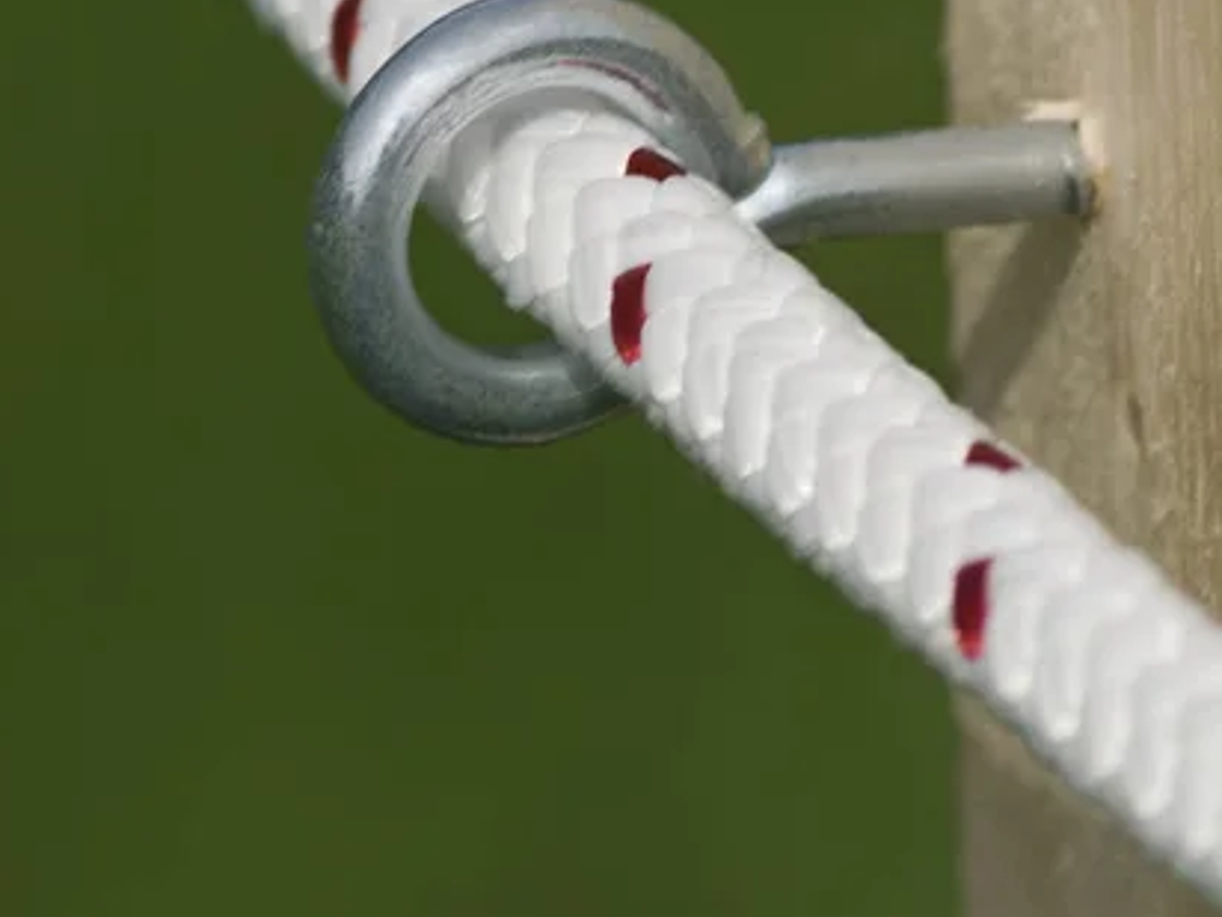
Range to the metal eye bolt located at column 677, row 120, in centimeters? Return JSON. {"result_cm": 27.8}
